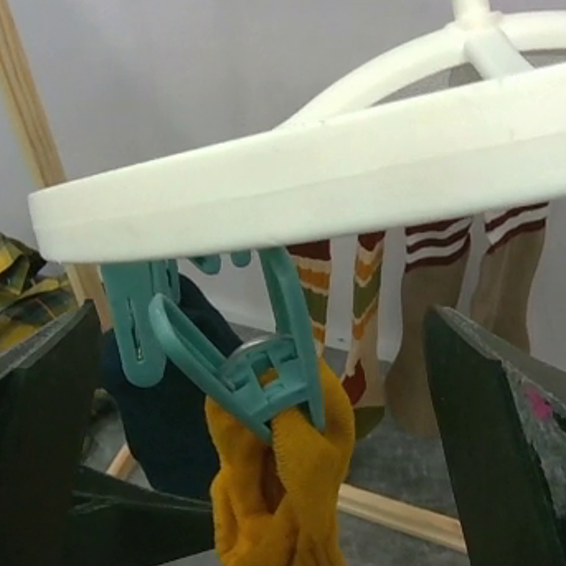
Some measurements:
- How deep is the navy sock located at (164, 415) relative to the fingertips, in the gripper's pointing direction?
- Still 0.065 meters.
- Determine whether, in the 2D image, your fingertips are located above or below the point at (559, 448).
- In the 2D image, the fingertips are above the point at (559, 448).
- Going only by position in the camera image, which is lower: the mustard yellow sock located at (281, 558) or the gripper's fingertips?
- The mustard yellow sock located at (281, 558) is lower in the camera image.
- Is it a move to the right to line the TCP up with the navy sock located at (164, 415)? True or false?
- False.
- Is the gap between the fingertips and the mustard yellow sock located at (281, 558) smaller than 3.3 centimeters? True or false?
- False.
